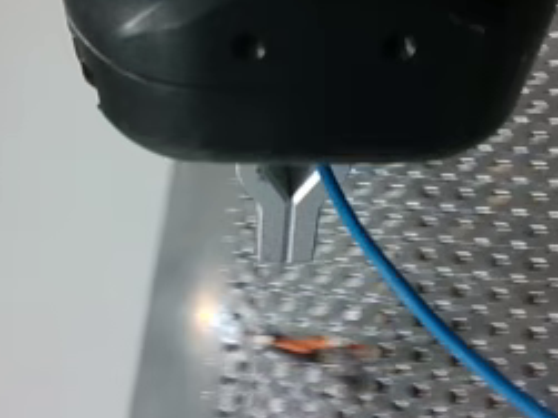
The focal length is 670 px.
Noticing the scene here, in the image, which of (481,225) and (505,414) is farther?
(481,225)

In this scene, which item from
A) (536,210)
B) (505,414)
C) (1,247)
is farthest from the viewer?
(1,247)

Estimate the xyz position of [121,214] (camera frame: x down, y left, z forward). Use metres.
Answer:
(0.004, 0.110, 0.467)

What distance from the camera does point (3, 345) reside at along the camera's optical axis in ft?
1.48

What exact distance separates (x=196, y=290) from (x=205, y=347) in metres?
0.04

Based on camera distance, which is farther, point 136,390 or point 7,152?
point 7,152

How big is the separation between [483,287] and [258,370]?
0.461 feet

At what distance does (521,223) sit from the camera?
40.8 cm

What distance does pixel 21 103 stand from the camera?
20.21 inches

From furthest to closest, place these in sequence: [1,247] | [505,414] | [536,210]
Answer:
[1,247]
[536,210]
[505,414]

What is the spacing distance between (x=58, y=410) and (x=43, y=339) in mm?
49

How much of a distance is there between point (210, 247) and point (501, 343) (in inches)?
7.26

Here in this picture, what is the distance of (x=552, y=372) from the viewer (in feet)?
1.24

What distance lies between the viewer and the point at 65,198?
0.48 m

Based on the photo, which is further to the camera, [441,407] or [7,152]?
[7,152]

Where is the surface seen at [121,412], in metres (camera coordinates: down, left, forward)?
(0.128, 0.099, 0.421)

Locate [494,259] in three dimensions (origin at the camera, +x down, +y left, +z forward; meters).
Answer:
(0.029, -0.126, 0.407)

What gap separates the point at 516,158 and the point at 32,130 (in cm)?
34.2

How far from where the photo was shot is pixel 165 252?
45.0 cm

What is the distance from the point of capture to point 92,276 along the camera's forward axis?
0.46 metres

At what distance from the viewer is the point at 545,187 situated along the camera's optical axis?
1.353 feet

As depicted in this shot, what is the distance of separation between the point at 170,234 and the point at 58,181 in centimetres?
10.1

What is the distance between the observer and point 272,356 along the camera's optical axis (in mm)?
413
